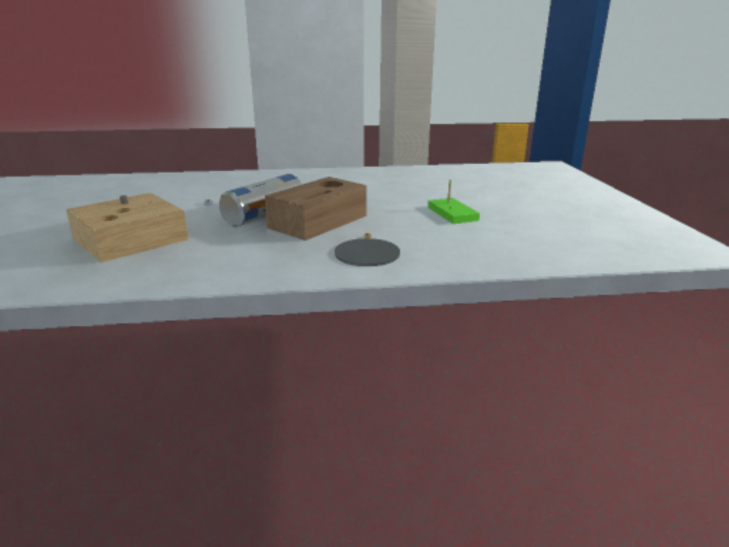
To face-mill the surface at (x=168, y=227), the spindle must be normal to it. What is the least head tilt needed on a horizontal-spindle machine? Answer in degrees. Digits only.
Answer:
0
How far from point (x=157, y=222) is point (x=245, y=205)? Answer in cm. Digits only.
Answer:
12
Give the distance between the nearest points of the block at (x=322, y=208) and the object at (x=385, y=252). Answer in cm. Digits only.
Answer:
5
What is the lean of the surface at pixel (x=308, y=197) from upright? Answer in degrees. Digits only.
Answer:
87
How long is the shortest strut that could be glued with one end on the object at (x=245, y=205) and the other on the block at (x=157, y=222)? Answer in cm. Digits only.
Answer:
6
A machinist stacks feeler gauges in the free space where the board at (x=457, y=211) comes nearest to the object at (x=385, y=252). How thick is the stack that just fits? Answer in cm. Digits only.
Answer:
13
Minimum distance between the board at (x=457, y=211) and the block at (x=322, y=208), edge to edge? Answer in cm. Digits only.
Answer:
11
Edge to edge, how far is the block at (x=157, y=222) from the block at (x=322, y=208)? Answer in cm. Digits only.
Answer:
11
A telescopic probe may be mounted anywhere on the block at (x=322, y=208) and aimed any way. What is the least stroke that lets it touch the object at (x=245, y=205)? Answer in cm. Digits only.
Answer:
2
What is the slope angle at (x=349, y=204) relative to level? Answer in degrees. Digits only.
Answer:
90
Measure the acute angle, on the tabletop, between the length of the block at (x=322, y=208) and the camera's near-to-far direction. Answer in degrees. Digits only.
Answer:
39
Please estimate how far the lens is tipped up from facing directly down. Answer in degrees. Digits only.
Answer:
65
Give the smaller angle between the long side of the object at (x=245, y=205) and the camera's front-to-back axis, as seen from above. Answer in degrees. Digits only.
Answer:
37
